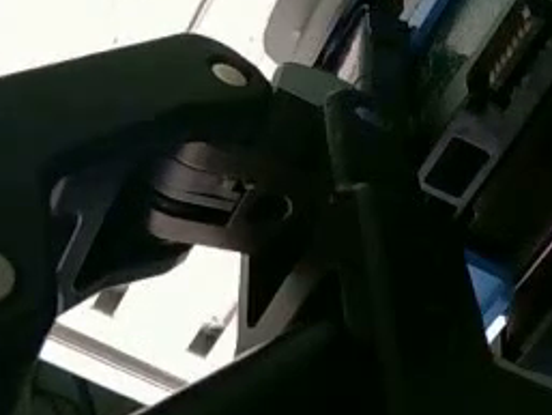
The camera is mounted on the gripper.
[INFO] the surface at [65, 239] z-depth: 4.0 inches
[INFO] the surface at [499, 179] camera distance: 4.5 inches
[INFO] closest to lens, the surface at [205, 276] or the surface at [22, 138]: the surface at [22, 138]
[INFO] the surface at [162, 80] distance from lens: 4.2 inches
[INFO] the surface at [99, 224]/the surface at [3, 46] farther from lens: the surface at [3, 46]
